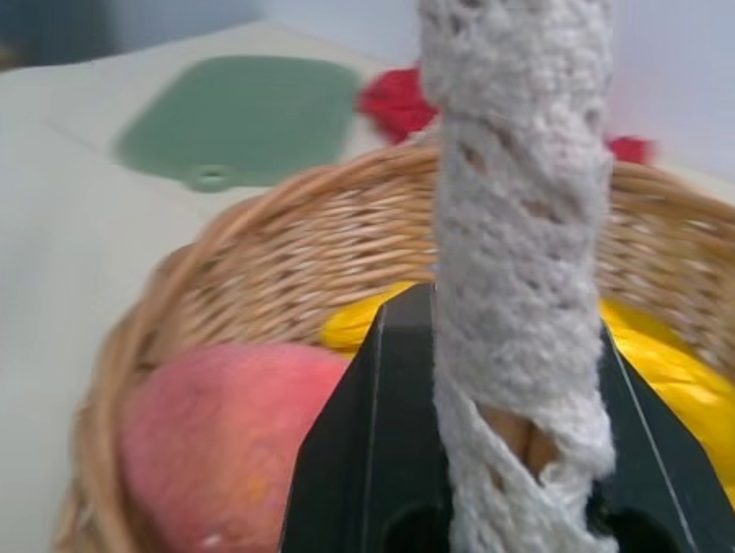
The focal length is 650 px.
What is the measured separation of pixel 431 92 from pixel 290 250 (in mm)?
198

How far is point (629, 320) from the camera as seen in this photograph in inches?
9.65

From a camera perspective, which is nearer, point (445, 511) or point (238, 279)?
point (445, 511)

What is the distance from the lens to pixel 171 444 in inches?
6.18

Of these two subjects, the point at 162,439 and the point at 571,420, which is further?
the point at 162,439

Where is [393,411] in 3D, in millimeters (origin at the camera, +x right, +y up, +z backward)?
(3, -14, -66)

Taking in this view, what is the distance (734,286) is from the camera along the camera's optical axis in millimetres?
227

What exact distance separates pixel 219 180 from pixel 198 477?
39.7cm

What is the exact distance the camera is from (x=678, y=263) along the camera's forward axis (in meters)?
0.245

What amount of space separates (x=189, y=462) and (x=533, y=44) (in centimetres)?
13.0

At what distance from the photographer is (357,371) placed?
0.072 metres

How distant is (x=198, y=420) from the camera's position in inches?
6.27

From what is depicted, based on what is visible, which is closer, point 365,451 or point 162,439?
point 365,451

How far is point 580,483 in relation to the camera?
58mm

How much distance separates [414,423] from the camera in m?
0.065

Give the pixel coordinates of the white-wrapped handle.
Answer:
[510, 162]

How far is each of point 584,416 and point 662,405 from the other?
17 mm

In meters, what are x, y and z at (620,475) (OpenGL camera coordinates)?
(0.024, -0.019, -0.062)
